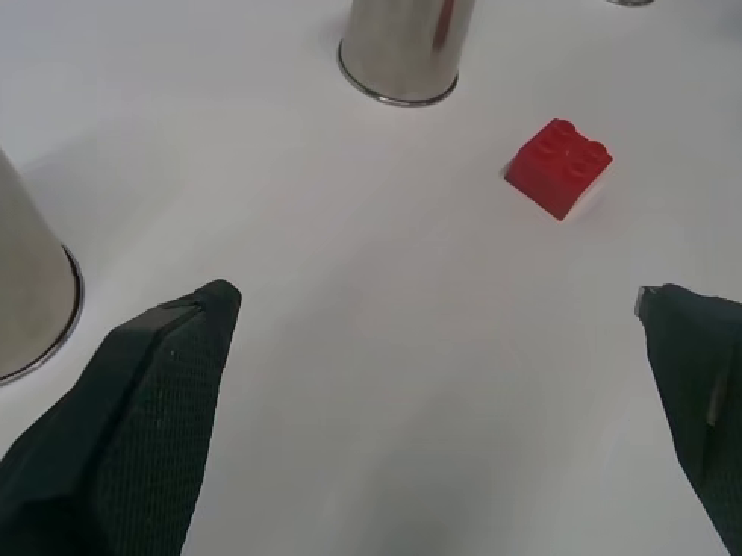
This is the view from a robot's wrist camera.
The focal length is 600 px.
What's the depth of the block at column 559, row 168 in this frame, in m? 0.252 m
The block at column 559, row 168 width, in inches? 1.3 in
